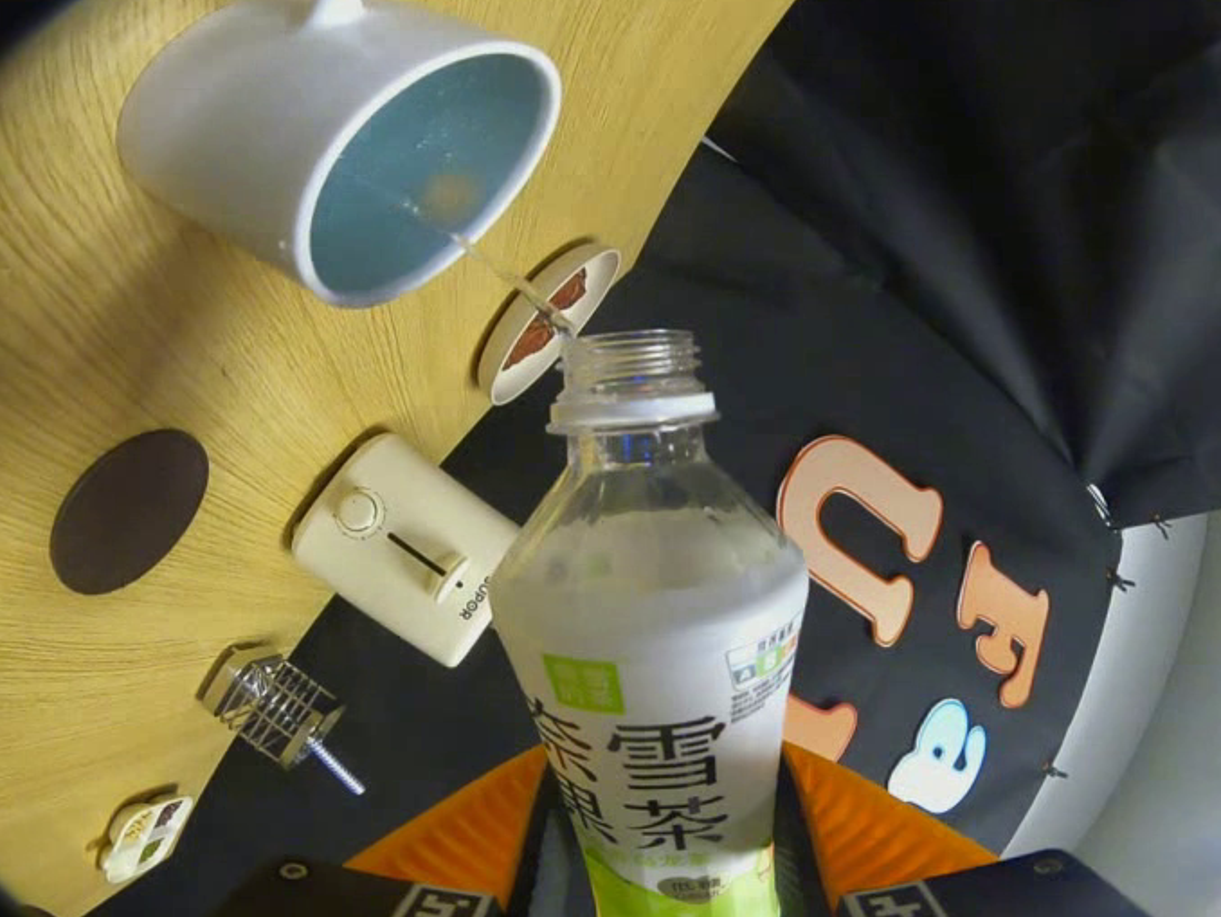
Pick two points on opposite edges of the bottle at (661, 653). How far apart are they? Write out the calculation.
Real size ≈ 4.9 cm
Edges: (503, 640), (792, 665)
Size in pixels = √((792 - 503)² + (665 - 640)²) = 290 px
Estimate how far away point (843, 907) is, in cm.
6.5
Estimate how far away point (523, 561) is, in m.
0.10
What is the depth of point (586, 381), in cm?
9.4
